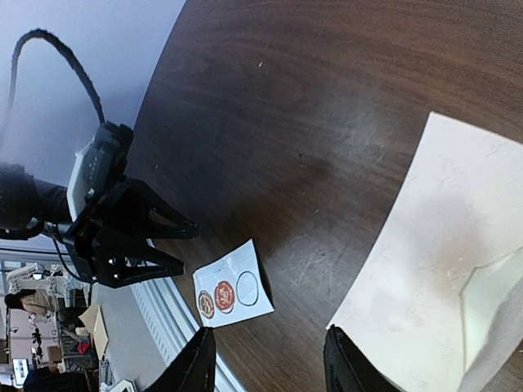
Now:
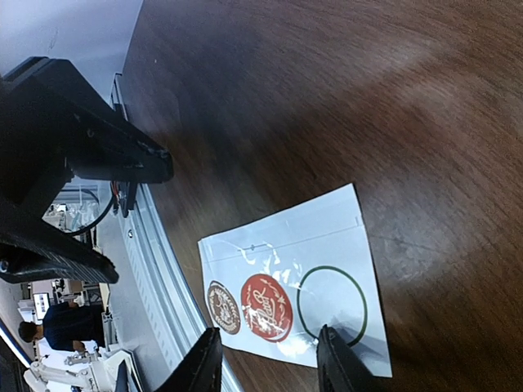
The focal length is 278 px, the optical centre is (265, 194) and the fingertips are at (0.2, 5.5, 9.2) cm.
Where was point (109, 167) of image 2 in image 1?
[162, 232]
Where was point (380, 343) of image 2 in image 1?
[264, 299]
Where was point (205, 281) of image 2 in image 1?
[196, 293]
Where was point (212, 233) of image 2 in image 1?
[200, 266]
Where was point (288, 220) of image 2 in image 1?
[232, 254]
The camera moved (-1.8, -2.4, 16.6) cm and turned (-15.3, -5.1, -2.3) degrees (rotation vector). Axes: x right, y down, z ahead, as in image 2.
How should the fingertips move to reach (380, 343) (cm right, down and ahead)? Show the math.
Match in image 1: (264, 299)
Lens distortion: too large to triangulate
Depth ≈ 7.6 cm
Right of the camera ≈ 3.7 cm
Down from the camera ≈ 4.8 cm
Offset = (right, down, depth) - fingertips = (3.7, 4.8, 7.6) - (0.2, 5.5, 9.2) = (3.5, -0.7, -1.6) cm
Would closing now pinch that exact spot? maybe
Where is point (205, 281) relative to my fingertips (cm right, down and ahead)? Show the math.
Match in image 1: (196, 293)
Lens distortion: too large to triangulate
Depth ≈ 16.2 cm
Right of the camera ≈ -3.7 cm
Down from the camera ≈ 5.3 cm
Offset = (right, down, depth) - fingertips = (-3.7, 5.3, 16.2) - (0.2, 5.5, 9.2) = (-3.9, -0.2, 7.0) cm
Would closing now pinch that exact spot? no
